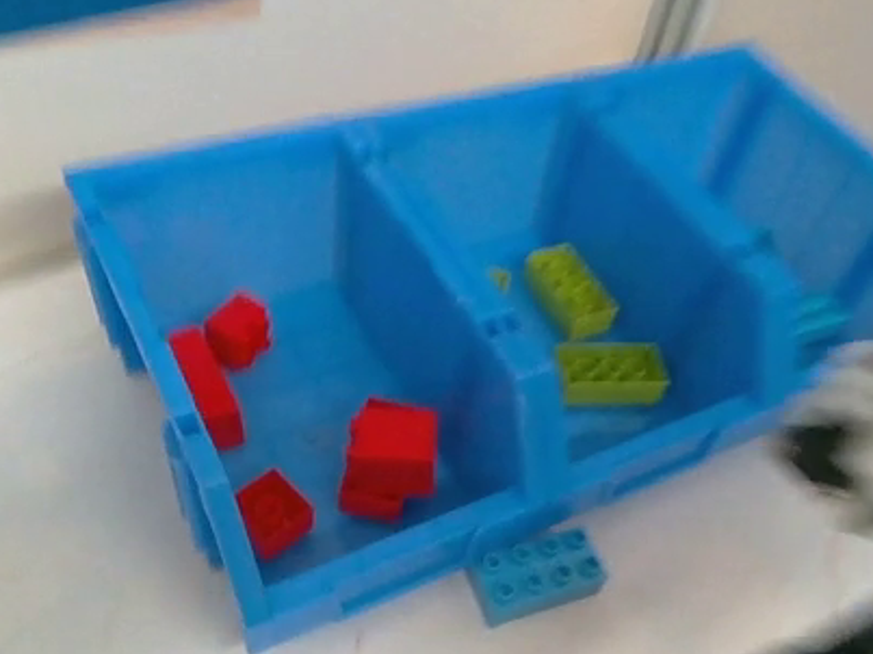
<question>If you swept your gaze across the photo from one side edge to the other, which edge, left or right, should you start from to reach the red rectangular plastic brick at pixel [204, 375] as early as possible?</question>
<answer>Left.</answer>
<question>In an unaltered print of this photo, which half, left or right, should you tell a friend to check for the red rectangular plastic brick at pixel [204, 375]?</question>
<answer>Left.</answer>
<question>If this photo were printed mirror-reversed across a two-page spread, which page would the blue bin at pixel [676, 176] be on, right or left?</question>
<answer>Left.</answer>
